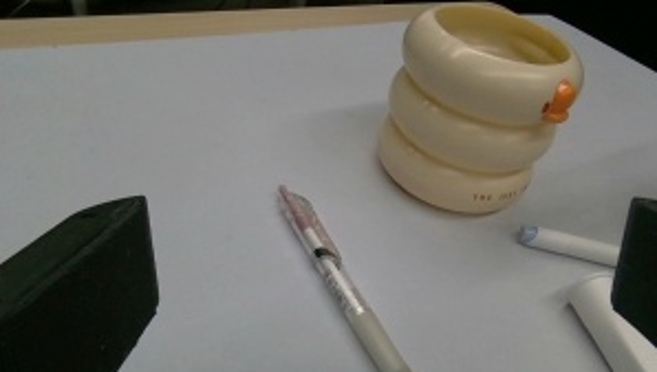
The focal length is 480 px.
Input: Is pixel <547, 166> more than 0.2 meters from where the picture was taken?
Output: yep
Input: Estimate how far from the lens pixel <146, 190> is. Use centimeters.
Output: The camera is 26.9 centimeters from pixel <146, 190>.
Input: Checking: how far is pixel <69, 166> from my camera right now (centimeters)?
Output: Looks like 27.3 centimeters.
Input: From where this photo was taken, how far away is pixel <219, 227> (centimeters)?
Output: Roughly 25.6 centimeters.
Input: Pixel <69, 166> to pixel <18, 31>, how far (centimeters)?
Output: I get 21.5 centimeters.
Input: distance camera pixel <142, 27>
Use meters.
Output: I'd estimate 0.459 meters.
